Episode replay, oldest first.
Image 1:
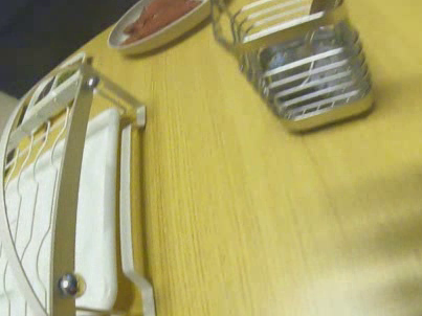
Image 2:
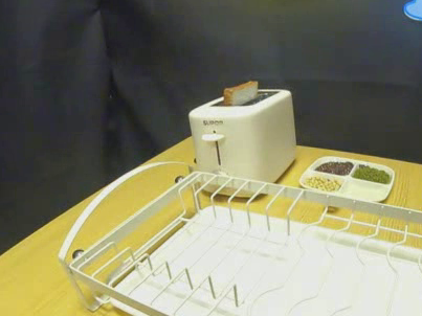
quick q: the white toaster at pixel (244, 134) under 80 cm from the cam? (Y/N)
Y

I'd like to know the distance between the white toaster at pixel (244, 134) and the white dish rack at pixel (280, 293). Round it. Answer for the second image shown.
~29 cm

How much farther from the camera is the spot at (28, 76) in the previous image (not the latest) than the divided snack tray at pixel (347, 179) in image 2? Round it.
16 cm

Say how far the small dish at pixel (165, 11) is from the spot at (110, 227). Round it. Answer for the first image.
~39 cm

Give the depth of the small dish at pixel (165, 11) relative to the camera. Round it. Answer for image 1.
~48 cm

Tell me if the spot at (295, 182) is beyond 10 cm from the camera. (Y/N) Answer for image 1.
Y

